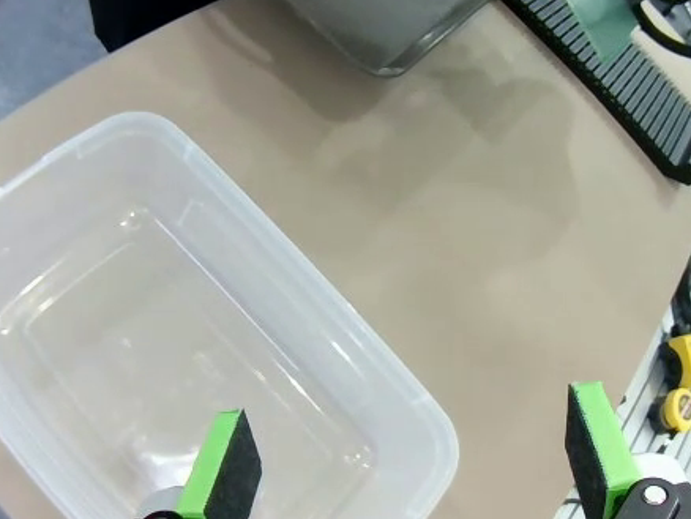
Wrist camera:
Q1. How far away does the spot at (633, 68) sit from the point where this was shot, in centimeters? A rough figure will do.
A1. 75 centimeters

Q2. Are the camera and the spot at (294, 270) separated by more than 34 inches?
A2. no

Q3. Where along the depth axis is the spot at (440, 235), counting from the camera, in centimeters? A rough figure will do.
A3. 54 centimeters

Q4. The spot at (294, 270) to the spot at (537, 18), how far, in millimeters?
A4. 562 millimeters

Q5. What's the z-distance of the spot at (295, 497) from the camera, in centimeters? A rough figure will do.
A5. 41 centimeters

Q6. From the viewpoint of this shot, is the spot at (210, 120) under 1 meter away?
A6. yes

